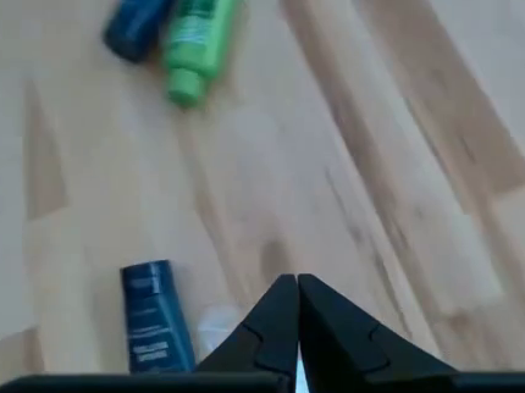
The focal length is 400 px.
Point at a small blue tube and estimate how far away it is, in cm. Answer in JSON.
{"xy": [156, 331], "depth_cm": 21.2}
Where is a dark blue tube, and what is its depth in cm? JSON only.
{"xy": [132, 29], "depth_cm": 26.4}
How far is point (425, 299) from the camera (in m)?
0.21
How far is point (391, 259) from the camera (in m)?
0.22
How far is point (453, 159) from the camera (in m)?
0.23
